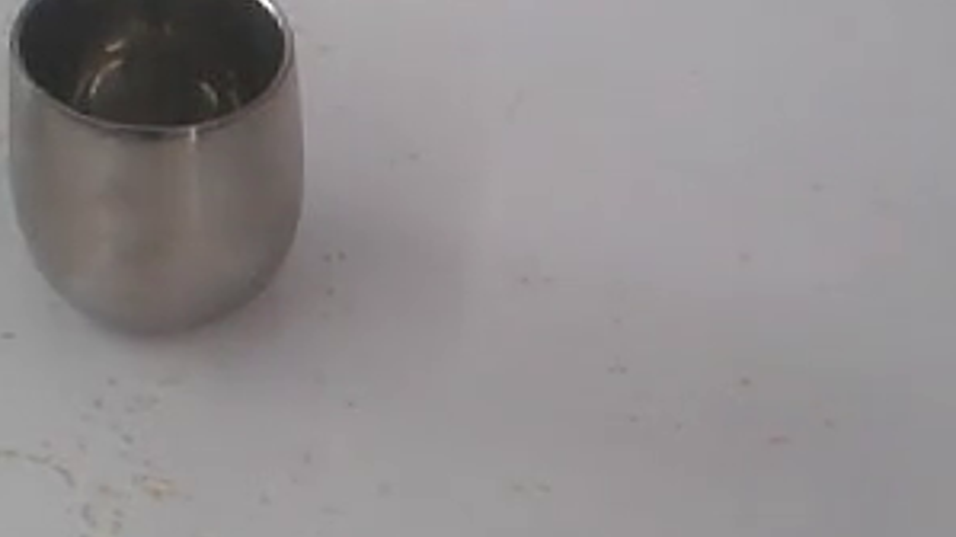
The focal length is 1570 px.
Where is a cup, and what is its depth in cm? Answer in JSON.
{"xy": [151, 142], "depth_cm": 35.6}
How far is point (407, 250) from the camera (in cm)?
43.9
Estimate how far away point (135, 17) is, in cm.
39.8
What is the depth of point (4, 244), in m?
0.43
